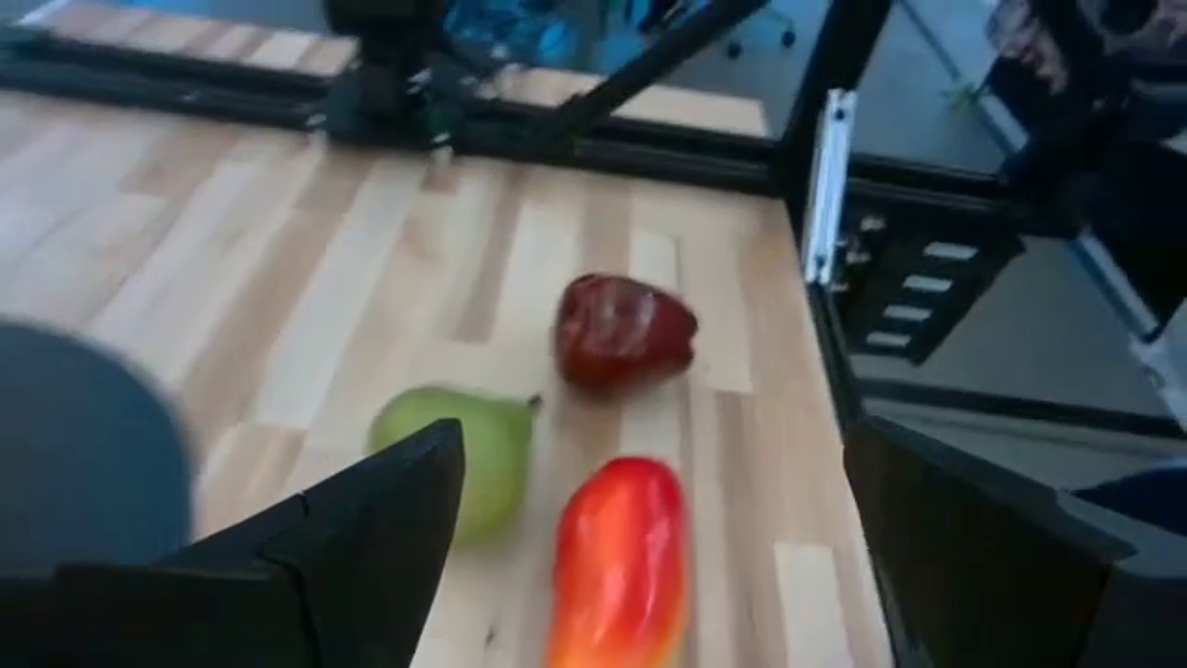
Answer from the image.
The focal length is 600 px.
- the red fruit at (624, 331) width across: 8 cm
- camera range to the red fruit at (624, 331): 35 cm
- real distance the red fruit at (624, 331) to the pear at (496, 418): 10 cm
